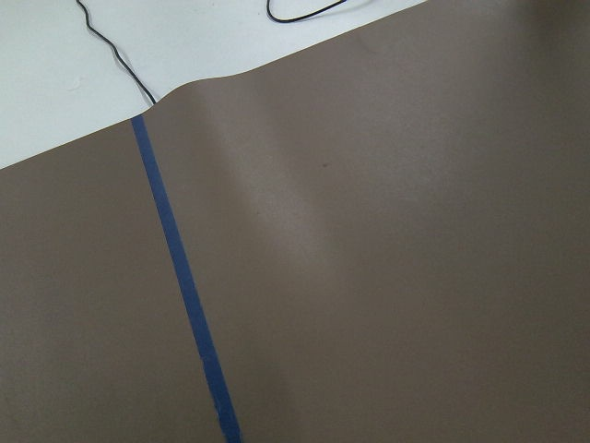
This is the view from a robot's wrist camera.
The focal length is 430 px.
Question: Of the spot at pixel (390,362) and the spot at pixel (129,261), which sits deeper in the scene?
Answer: The spot at pixel (129,261).

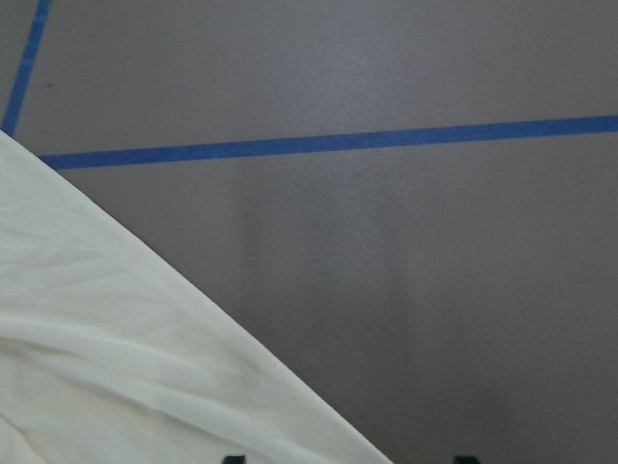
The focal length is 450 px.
Question: Of the spot at pixel (483,408) and the spot at pixel (422,88), which sits deeper in the scene?
Answer: The spot at pixel (422,88).

